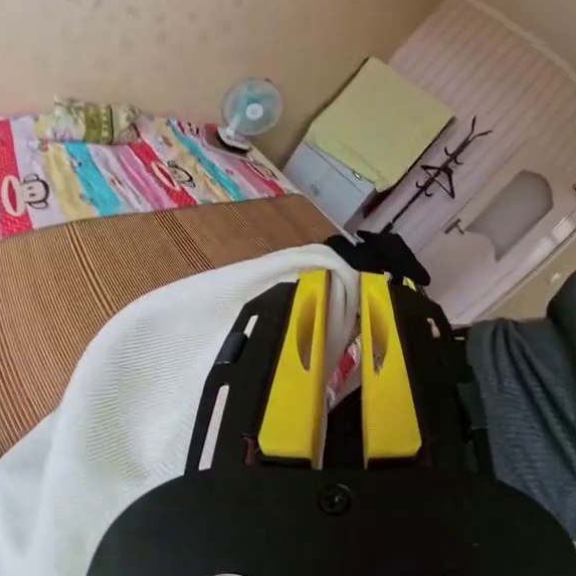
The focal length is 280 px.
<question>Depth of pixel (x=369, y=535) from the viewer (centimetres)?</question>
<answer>4.0 cm.</answer>
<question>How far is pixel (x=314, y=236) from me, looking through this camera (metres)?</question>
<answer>1.351 m.</answer>
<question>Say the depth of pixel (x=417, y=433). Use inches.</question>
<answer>2.4 in.</answer>
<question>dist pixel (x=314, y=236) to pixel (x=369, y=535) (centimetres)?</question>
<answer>134.7 cm.</answer>
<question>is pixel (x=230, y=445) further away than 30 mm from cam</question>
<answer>Yep.</answer>
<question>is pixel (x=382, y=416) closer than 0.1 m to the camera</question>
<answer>Yep.</answer>
